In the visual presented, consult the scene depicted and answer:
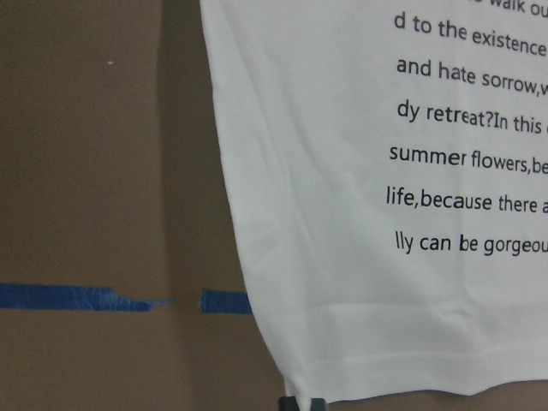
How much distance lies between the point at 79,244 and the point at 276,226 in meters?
0.083

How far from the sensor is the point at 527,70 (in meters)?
0.223

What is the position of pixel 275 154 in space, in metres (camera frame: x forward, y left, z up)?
(0.181, 0.000, 0.024)

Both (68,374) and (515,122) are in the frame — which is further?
(515,122)

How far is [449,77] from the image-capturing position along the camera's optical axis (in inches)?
8.24

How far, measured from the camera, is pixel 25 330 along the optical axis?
6.30 inches

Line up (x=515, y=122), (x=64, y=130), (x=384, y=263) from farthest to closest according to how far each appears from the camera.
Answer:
(x=515, y=122), (x=384, y=263), (x=64, y=130)

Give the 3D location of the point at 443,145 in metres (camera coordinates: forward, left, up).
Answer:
(0.209, -0.088, 0.033)

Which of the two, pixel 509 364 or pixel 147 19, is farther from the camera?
pixel 509 364

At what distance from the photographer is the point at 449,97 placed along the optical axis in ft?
0.686

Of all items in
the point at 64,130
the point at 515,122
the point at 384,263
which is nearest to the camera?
the point at 64,130

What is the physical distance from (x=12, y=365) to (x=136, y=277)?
5.8cm

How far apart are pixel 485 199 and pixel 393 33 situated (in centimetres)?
10.0

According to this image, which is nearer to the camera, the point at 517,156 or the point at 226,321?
the point at 226,321

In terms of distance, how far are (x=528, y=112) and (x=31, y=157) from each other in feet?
0.825

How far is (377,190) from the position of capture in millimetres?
199

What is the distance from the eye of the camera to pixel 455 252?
0.690 feet

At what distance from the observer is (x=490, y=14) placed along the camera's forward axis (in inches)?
8.49

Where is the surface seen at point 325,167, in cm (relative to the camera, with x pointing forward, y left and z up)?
(19.1, -2.5, 1.9)

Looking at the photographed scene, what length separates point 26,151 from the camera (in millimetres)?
160

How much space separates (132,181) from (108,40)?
0.060 metres

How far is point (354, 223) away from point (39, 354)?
0.484ft

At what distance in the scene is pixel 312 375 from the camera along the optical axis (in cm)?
18.9
